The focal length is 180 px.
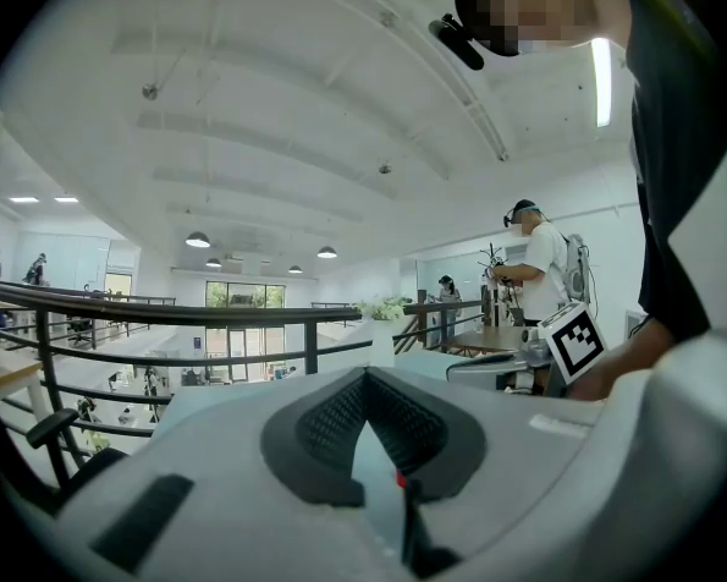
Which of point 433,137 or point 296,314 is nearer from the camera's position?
point 296,314

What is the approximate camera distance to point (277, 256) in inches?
240.27

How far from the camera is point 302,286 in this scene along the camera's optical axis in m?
6.486

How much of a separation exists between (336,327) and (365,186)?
14.668 ft

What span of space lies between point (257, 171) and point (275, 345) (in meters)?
5.997

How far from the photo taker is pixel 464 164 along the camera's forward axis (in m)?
2.902

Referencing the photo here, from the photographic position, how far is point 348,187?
393.4 cm

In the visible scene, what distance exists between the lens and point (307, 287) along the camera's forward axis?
21.455 feet

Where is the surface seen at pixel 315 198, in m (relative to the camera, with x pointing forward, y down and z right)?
(4.363, -2.401, -1.247)

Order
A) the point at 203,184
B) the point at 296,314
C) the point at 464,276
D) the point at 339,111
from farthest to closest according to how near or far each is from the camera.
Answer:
1. the point at 464,276
2. the point at 203,184
3. the point at 339,111
4. the point at 296,314

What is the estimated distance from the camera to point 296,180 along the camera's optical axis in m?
3.552

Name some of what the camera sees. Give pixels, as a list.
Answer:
- black metal railing [148, 313]

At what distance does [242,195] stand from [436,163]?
174.10 inches

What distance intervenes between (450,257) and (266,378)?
24.951 feet

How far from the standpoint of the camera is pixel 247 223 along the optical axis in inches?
177.71

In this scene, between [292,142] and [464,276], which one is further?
[464,276]

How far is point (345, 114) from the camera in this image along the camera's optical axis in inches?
73.31

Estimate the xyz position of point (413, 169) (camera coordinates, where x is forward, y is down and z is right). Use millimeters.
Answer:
(3288, -2518, 1048)
